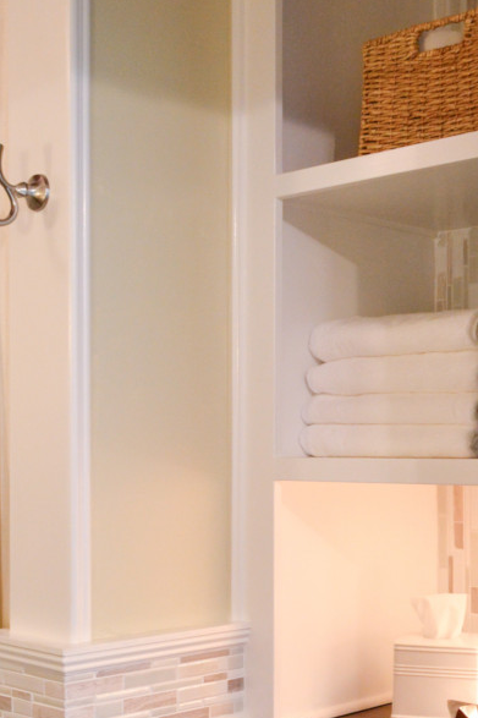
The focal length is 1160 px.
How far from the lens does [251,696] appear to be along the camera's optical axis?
1734 mm

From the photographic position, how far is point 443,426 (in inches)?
62.1

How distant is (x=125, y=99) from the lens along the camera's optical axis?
1.70 metres

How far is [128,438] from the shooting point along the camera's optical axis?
1.67m

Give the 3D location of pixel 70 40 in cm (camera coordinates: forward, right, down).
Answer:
(164, -23, -43)

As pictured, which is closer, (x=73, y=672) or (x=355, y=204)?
(x=73, y=672)

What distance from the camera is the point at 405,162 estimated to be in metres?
1.59

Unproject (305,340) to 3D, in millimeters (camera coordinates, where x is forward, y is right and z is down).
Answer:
(1802, 102, -27)

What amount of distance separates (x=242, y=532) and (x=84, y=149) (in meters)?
0.61

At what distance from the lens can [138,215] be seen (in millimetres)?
1707

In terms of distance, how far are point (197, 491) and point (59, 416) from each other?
10.1 inches

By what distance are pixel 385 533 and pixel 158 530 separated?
43 centimetres

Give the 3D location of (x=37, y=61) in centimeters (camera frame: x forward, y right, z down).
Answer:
(170, -28, -41)

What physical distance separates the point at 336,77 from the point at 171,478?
69 centimetres

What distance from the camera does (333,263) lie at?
1.86 meters

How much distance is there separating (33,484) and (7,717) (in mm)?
335

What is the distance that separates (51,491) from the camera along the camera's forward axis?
1.62 m

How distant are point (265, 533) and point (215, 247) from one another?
1.46ft

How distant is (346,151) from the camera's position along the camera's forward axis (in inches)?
74.8
